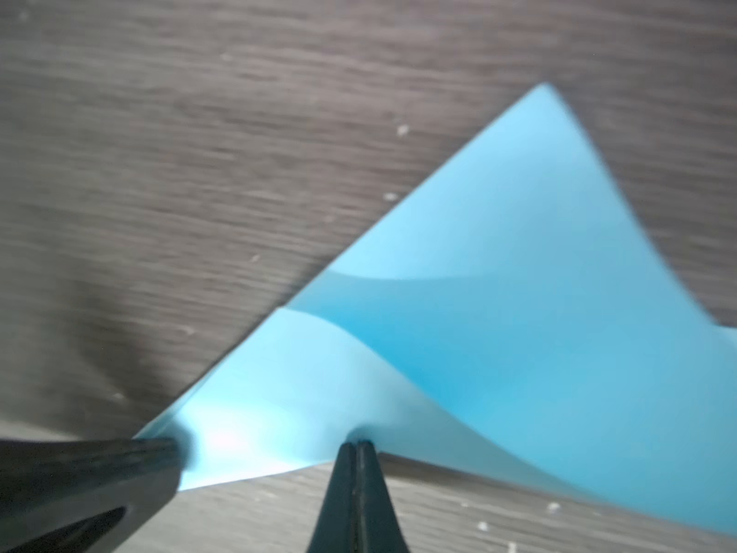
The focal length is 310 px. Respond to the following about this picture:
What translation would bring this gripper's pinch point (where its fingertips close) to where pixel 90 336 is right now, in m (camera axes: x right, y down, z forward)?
(-0.087, -0.033, 0.003)

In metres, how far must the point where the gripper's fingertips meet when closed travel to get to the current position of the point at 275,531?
0.05

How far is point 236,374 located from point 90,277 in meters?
0.05

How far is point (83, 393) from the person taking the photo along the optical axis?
0.10 m

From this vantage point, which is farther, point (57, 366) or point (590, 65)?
point (57, 366)

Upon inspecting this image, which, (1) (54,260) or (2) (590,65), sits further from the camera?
(1) (54,260)

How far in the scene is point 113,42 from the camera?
0.07 m

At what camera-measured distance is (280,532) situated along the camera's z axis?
107 mm

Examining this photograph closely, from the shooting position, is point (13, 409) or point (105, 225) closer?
point (105, 225)

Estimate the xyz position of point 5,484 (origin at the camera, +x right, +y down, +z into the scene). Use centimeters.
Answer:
(-7.9, 4.2, 6.5)

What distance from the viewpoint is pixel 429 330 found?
3.20 inches

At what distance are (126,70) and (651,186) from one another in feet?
0.41

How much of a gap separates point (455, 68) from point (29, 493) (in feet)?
0.42

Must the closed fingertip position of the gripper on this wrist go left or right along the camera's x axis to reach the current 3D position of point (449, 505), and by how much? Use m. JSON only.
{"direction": "right", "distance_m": 0.028}

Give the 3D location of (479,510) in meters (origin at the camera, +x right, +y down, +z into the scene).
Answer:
(0.034, 0.067, 0.095)

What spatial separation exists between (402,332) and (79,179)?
0.10 metres

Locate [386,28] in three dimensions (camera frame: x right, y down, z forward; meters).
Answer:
(0.004, -0.051, 0.068)

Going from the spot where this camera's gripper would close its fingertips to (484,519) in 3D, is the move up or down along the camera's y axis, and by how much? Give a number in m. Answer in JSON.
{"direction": "down", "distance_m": 0.019}

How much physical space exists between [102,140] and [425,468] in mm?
126

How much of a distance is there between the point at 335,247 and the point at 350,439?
0.05 m

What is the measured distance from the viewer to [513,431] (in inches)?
3.35

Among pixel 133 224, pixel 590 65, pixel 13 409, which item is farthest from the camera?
pixel 13 409

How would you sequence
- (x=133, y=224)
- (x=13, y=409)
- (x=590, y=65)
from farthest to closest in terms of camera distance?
(x=13, y=409) → (x=133, y=224) → (x=590, y=65)

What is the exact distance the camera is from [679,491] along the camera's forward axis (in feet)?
0.28

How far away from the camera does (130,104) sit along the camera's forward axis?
0.256ft

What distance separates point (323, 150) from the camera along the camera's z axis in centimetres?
7.5

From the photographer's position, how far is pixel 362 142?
0.243ft
